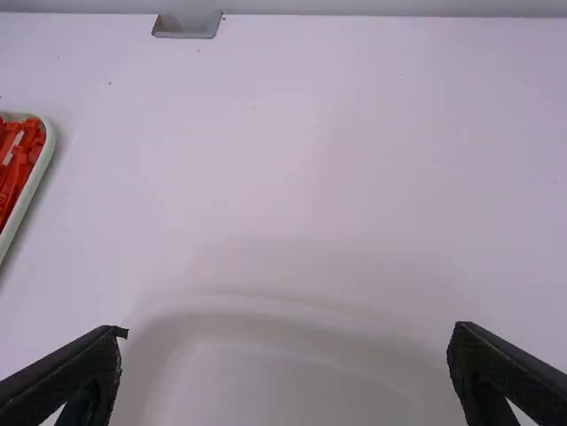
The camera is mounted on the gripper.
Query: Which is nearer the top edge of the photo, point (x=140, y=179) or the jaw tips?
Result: Point (x=140, y=179)
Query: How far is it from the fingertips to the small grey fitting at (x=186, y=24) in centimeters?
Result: 34.6 centimeters
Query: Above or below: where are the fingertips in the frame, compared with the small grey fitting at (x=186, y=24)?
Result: Below
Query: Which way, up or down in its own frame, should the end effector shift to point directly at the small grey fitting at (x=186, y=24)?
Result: Up
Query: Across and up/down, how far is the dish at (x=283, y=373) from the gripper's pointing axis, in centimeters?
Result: Left by 0.1 centimeters; down by 9.5 centimeters
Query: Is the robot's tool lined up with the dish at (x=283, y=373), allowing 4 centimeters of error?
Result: No
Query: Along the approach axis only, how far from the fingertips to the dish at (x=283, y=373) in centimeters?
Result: 7.0 centimeters
